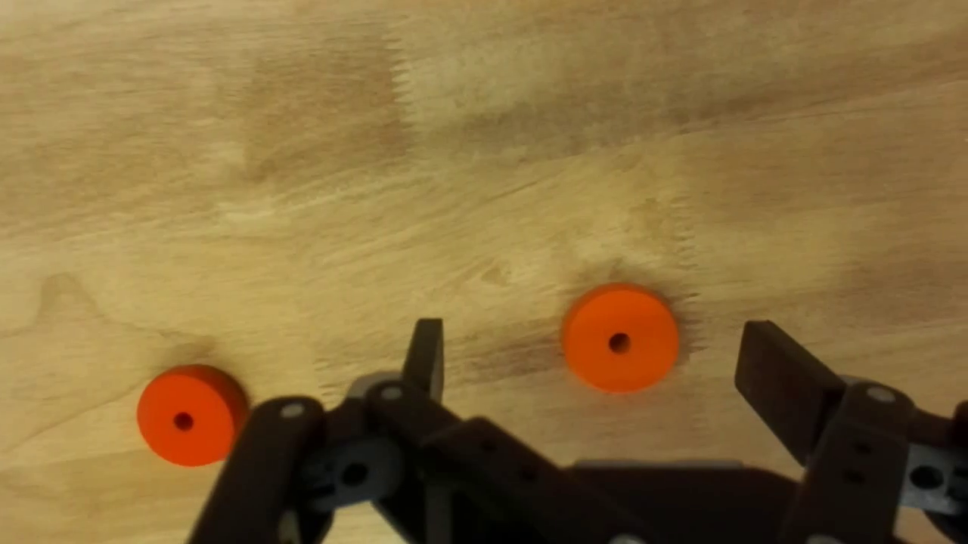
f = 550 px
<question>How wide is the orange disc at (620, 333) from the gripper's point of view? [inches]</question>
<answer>~1.5 in</answer>
